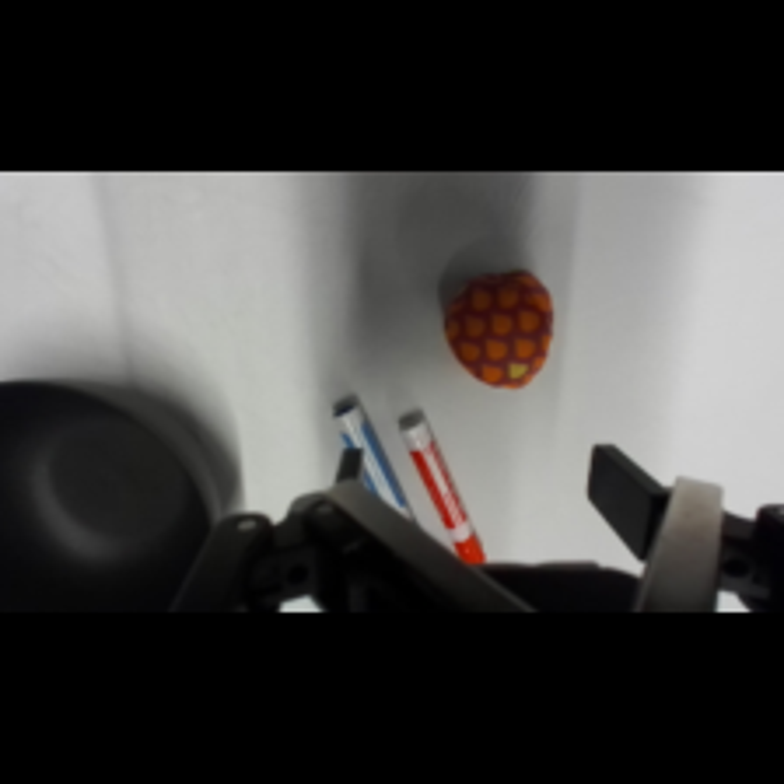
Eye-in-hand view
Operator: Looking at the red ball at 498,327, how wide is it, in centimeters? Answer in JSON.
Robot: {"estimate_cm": 5.3}
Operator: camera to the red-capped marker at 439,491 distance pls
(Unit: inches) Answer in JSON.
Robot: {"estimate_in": 11.2}
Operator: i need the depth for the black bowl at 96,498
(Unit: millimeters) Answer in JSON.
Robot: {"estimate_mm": 289}
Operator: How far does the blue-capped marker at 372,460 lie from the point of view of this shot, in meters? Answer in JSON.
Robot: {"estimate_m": 0.277}
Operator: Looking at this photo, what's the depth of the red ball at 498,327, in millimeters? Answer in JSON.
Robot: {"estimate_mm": 218}
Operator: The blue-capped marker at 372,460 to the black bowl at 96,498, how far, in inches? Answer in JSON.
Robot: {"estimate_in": 7.5}
